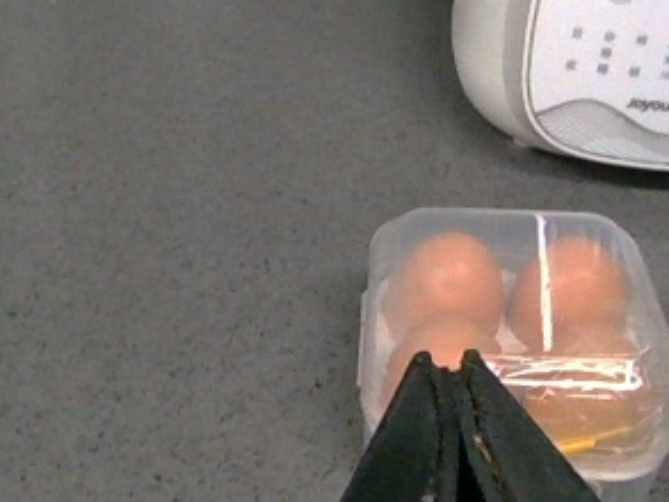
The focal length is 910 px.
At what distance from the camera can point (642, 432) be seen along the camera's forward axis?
0.276 meters

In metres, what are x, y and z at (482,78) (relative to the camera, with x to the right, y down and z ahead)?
(0.078, -0.090, 0.470)

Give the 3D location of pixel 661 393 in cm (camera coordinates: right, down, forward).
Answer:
(9.8, 4.3, 27.4)

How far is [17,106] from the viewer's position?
53.6cm

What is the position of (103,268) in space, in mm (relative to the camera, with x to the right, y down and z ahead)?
(-102, 7, 409)

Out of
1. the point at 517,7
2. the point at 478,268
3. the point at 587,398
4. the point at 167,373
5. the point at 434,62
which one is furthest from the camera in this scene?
the point at 434,62

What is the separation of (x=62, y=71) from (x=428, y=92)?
23.3 centimetres

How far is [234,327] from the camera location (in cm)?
37.9

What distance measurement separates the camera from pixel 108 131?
51.3 centimetres

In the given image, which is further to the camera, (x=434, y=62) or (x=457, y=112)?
(x=434, y=62)

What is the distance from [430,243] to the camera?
0.330m

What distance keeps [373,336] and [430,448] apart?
0.219m

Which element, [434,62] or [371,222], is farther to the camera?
[434,62]

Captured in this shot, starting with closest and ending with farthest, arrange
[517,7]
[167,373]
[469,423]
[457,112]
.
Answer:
[469,423]
[167,373]
[517,7]
[457,112]

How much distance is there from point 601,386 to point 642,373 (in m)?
0.014

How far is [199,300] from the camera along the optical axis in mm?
393

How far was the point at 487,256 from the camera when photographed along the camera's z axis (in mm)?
328

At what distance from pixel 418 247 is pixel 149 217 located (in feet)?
0.542

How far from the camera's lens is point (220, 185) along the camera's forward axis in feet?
1.539

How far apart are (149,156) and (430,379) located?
420 mm

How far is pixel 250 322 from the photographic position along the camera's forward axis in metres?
0.383

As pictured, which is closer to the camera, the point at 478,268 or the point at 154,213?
the point at 478,268

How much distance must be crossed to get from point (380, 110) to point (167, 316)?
0.220 metres
